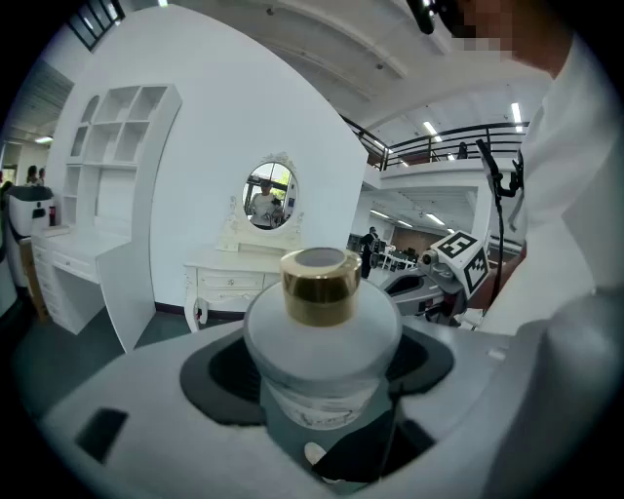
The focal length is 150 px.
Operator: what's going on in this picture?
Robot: a fisheye view from a gripper shows a frosted bottle with a shiny gold cap up close, with white furniture along a wall behind it and a person in white at the right.
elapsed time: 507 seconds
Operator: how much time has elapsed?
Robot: 507 seconds have elapsed.
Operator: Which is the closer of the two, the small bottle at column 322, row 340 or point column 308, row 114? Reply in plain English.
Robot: The small bottle at column 322, row 340 and point column 308, row 114 differ in depth, and the closer of them is the small bottle at column 322, row 340.
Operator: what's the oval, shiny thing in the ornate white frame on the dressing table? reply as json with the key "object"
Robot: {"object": "mirror"}
